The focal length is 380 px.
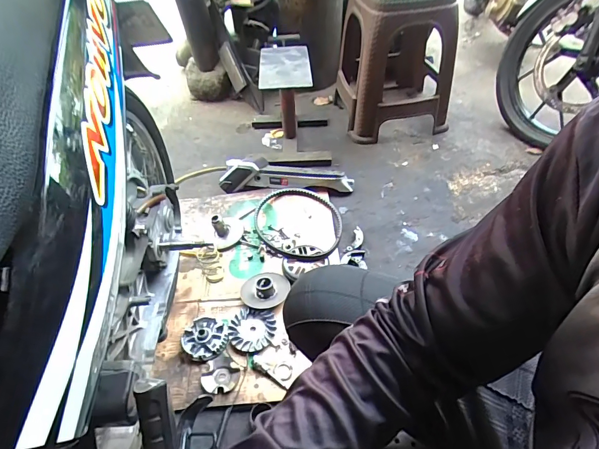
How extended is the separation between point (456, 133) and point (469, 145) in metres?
0.065

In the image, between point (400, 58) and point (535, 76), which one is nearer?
point (535, 76)

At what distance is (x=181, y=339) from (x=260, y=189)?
50.7 cm

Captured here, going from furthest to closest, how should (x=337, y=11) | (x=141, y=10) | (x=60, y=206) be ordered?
(x=337, y=11)
(x=141, y=10)
(x=60, y=206)

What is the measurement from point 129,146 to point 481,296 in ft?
2.504

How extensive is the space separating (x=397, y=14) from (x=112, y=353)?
1043mm

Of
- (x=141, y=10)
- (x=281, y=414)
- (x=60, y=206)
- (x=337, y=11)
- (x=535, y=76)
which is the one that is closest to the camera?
(x=60, y=206)

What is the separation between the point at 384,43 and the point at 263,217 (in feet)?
1.990

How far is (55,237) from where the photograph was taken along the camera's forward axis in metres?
0.242

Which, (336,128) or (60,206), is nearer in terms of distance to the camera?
(60,206)

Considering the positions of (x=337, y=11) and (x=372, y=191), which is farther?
(x=337, y=11)

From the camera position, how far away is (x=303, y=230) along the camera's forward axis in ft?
3.419

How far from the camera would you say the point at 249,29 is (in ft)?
4.841

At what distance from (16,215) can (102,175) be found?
3.39 inches

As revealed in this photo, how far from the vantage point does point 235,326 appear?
0.855 m

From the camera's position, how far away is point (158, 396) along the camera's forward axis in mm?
365

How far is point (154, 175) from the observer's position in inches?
36.18

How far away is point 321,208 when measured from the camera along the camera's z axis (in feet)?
3.579

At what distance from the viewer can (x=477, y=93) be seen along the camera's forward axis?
4.711 ft

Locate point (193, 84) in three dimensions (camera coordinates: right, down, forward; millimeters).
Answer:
(-466, -615, 1649)

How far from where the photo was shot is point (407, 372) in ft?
1.073

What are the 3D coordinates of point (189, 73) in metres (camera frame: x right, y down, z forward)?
(-0.503, -0.689, 1.714)

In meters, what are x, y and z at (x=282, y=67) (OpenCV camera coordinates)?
(-0.051, -0.482, 1.153)
